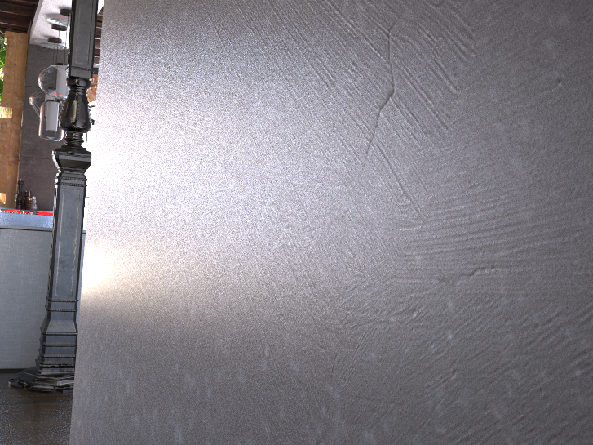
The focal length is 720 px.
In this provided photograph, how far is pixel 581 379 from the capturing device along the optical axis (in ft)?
1.25

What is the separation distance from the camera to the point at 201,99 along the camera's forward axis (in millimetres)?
1102

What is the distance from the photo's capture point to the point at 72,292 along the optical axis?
3947 millimetres

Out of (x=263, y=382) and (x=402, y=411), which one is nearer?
(x=402, y=411)

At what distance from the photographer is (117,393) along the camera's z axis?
156 cm

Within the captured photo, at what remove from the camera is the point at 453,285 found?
1.60 ft

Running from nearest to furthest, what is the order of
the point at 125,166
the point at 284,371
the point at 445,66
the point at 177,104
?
the point at 445,66 → the point at 284,371 → the point at 177,104 → the point at 125,166

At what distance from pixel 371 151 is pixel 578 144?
0.23 m

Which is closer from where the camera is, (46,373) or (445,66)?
(445,66)

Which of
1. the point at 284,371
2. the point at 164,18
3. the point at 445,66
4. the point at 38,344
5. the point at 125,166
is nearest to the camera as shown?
the point at 445,66

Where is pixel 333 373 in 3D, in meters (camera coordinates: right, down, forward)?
(0.03, 0.13, 0.64)

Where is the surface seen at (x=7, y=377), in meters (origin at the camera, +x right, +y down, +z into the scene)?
(-1.61, 0.86, 4.01)

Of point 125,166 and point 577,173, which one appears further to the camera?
point 125,166

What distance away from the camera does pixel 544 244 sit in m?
0.41

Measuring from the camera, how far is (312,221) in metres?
0.70

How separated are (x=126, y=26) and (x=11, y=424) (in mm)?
2180

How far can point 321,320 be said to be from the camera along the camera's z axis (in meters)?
0.67

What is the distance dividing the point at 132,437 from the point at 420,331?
1015 mm

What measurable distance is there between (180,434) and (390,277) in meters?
0.63

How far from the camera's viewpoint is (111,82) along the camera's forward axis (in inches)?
76.7

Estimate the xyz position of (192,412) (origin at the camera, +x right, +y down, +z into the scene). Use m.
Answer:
(-0.15, 0.27, 1.03)

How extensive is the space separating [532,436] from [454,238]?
14cm

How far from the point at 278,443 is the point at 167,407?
0.47m
